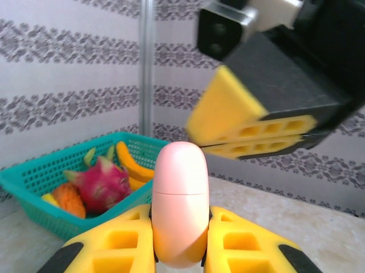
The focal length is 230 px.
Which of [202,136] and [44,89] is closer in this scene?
[202,136]

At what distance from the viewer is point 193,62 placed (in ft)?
2.25

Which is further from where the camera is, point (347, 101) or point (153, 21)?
point (153, 21)

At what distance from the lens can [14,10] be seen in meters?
0.40

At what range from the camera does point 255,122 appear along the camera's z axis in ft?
0.33

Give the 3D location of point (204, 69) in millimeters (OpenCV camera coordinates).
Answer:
(76, -208, 677)

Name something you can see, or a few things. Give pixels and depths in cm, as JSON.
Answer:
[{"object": "pink case", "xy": [180, 199], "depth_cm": 7.1}, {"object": "basket", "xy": [31, 196], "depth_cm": 34.8}]

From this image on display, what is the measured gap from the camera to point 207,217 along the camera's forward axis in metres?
0.07

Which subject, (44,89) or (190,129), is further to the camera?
(44,89)

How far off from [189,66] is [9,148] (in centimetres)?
51.1

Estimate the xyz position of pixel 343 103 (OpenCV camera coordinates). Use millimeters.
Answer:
(77, -16, 103)

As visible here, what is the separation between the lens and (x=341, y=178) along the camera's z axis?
0.58 meters

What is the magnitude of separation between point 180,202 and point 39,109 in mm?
511

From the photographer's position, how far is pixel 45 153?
0.51 metres

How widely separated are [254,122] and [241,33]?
0.09 meters

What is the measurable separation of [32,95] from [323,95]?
517mm

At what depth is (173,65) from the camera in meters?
0.72

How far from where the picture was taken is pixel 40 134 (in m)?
0.49
